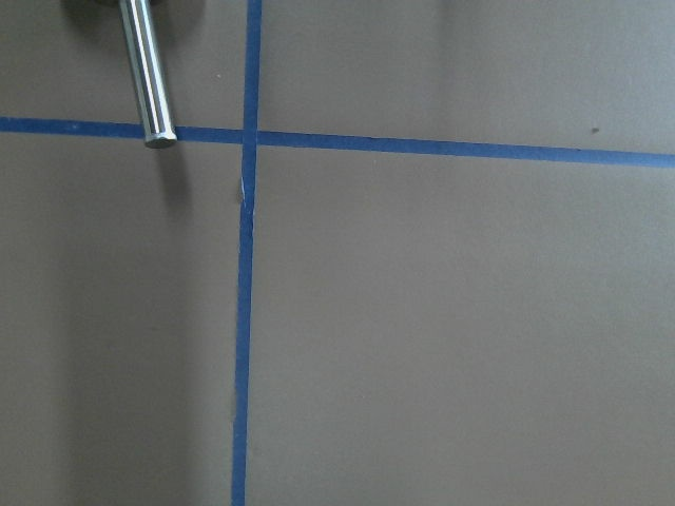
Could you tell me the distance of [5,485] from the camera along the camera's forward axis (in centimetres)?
33.9

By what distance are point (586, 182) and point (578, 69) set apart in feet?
0.281

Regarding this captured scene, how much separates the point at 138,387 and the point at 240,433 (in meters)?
0.080

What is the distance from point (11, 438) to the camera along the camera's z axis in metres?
0.338

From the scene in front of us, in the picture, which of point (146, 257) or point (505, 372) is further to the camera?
point (505, 372)

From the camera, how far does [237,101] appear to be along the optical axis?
34.2 centimetres

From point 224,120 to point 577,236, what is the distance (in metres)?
0.276

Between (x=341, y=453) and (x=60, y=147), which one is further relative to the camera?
(x=341, y=453)

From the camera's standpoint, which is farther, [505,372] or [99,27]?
[505,372]

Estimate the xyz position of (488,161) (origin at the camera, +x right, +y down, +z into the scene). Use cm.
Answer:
(11.2, -6.7, 36.3)

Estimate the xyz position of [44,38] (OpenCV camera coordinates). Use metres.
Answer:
(-0.199, -0.144, 0.328)

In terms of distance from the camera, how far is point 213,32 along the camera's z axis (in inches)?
13.32

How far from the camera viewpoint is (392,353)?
0.362 m

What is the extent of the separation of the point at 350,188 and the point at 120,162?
161 mm

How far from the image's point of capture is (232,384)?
351 mm

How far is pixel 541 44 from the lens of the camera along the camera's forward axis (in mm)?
363

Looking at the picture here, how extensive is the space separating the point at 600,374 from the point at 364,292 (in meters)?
0.198

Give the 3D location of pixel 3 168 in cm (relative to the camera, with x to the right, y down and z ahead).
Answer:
(-22.7, -5.6, 32.9)

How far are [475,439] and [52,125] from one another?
378mm

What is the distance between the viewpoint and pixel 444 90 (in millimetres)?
357

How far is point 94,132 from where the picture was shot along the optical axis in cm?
33.4
